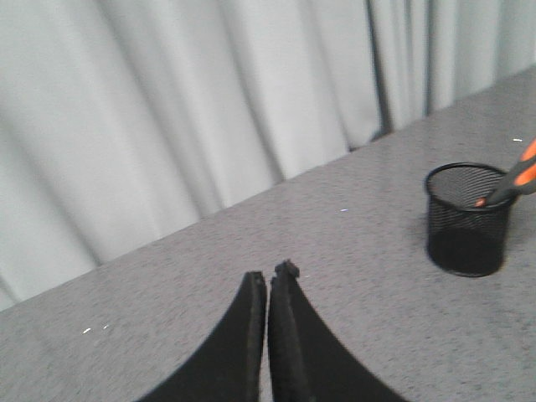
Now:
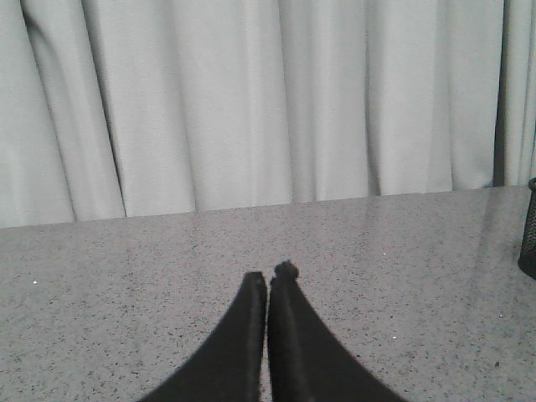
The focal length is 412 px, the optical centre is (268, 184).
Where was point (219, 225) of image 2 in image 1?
[129, 283]
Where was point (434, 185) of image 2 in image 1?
[330, 152]
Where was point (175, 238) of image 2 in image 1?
[84, 321]
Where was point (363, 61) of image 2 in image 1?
[228, 52]
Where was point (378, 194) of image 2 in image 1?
[281, 179]
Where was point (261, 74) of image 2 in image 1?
[118, 108]
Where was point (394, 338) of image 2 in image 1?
out of view
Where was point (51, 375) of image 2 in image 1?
out of view
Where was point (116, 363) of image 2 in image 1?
out of view
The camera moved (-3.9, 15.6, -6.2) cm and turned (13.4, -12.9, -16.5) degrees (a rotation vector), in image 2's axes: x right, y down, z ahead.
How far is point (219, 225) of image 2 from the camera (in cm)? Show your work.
In image 1: (129, 283)
Lens distortion: small
Corrected for the turn = (129, 283) rotated by (-13.4, 12.9, 16.5) degrees = (183, 350)
Shift in y = 350 − 225 = 125 px
Pixels from centre = 350 − 184 = 166 px
Depth = (focal length × move down − pixels from centre × move ahead) ÷ shift = (412 × 15.6 − 166 × (-6.2)) ÷ 125 = (6427.2 − (-1029.2)) ÷ 125 = 7456.4 ÷ 125 = 59.7 cm
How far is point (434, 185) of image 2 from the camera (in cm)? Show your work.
In image 1: (330, 152)
Lens distortion: small
Corrected for the turn = (330, 152) rotated by (-13.4, 12.9, 16.5) degrees = (423, 284)
Shift in y = 284 − 185 = 99 px
Pixels from centre = 284 − 184 = 100 px
Depth = (focal length × move down − pixels from centre × move ahead) ÷ shift = (412 × 15.6 − 100 × (-6.2)) ÷ 99 = (6427.2 − (-620)) ÷ 99 = 7047.2 ÷ 99 = 71.2 cm
